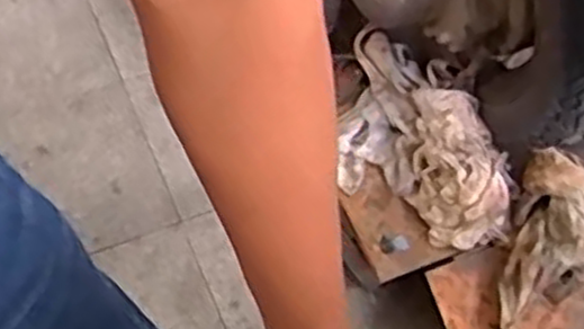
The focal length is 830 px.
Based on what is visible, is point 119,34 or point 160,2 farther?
point 119,34

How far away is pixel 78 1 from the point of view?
1.484 m

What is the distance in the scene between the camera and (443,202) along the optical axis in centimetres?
113.0

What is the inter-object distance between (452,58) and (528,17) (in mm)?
151

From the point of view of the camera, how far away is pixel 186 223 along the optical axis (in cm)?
126.9

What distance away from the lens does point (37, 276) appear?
1.648ft

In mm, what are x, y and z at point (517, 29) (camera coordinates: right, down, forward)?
(288, -172, 1072)

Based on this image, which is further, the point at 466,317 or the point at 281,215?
the point at 466,317

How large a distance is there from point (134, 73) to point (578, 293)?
78.0 cm

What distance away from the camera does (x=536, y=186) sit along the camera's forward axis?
113.9 centimetres

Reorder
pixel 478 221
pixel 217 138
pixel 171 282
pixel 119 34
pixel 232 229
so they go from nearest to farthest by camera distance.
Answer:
pixel 217 138, pixel 232 229, pixel 478 221, pixel 171 282, pixel 119 34

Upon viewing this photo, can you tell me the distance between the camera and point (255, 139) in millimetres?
363

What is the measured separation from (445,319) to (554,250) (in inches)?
6.64

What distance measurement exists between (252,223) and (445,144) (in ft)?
2.515

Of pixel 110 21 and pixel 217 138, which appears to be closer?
pixel 217 138

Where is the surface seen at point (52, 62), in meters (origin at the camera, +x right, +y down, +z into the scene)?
(-0.417, -0.177, 1.438)

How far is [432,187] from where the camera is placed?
1.149m

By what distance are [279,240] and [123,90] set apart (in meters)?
1.053

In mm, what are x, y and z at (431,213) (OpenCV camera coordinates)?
(192, 68, 1154)

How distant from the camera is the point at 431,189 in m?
1.150

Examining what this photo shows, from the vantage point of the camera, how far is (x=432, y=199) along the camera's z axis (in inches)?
45.30

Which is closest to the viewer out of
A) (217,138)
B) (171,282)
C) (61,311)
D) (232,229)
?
(217,138)

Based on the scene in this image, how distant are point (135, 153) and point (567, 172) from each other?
0.668 metres
